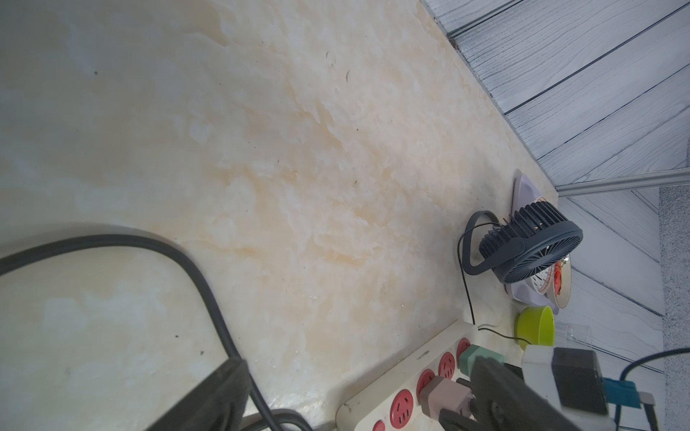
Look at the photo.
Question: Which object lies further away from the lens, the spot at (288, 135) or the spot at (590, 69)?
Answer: spot at (590, 69)

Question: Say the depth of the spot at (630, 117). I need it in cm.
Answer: 49.5

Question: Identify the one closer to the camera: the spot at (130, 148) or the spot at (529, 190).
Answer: spot at (130, 148)

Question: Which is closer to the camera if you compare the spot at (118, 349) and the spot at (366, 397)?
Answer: spot at (118, 349)

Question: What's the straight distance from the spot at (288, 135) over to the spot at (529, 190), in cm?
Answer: 58.3

